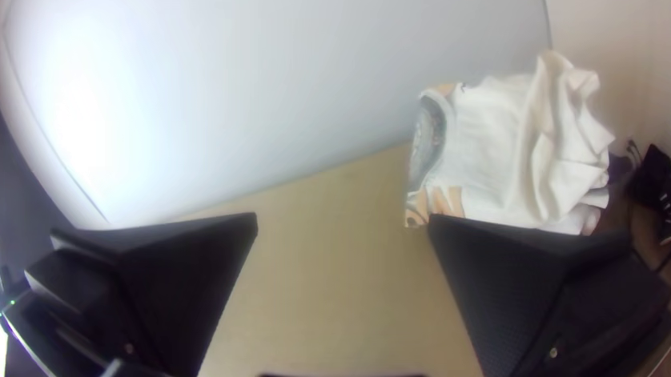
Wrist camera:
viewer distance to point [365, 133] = 26.4 in.
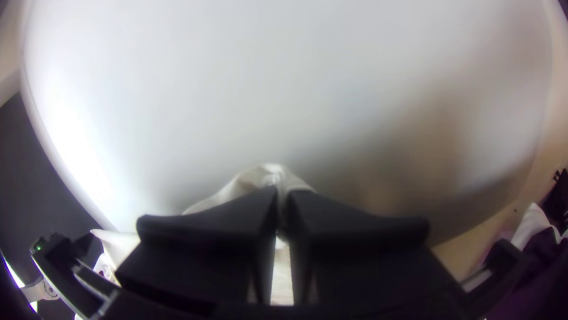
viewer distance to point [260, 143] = 9.0 in.
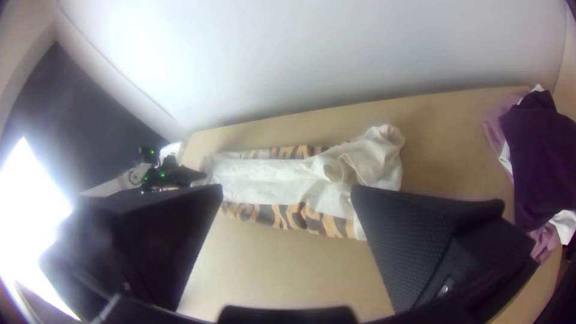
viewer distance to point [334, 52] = 19.3 in.
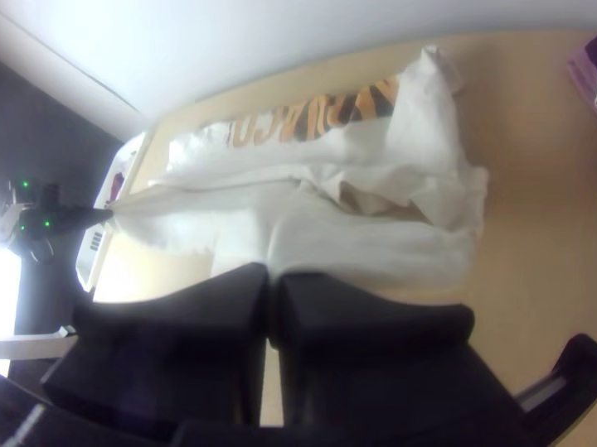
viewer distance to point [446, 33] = 16.5 in.
